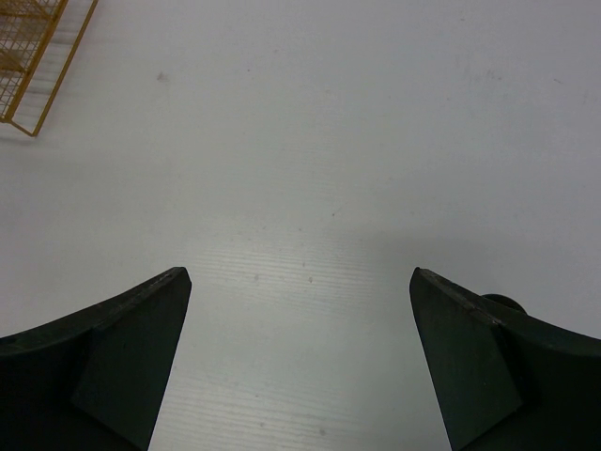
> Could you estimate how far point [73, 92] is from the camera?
About 0.457 m.
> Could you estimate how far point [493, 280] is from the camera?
About 0.326 m.
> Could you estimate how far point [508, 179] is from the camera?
About 0.348 m.
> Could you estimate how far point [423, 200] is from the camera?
About 0.355 m.
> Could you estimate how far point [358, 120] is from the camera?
About 0.388 m.
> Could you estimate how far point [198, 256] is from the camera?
About 0.373 m.
